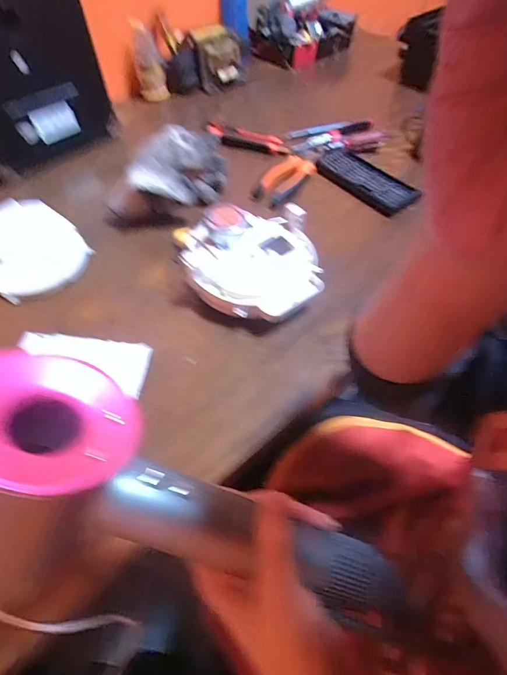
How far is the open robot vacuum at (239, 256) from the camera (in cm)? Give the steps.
Edge pixels: (179, 259), (318, 259)
Physical size across the view ~ 16.1 cm
Size in the image = 318 - 179 = 139 px
Focal length ~ 370 px
Depth = focal length * physical size / size in the image = 370 * 16.1 / 139 = 42.9 cm
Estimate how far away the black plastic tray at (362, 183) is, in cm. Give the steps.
Edge pixels: (322, 155), (409, 206)
Physical size across the view ~ 14.8 cm
Size in the image = sqrt((409 - 322)**2 + (206 - 155)**2) = 101 px
Depth = focal length * physical size / size in the image = 370 * 14.8 / 101 = 54.2 cm
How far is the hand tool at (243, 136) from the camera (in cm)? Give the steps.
Edge pixels: (206, 130), (288, 148)
Physical size across the view ~ 14.0 cm
Size in the image = sqrt((288 - 206)**2 + (148 - 130)**2) = 84 px
Depth = focal length * physical size / size in the image = 370 * 14.0 / 84 = 61.7 cm
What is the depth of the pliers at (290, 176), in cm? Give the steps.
Edge pixels: (318, 151), (270, 209)
Physical size across the view ~ 11.5 cm
Size in the image = sqrt((318 - 270)**2 + (209 - 151)**2) = 75 px
Depth = focal length * physical size / size in the image = 370 * 11.5 / 75 = 56.7 cm
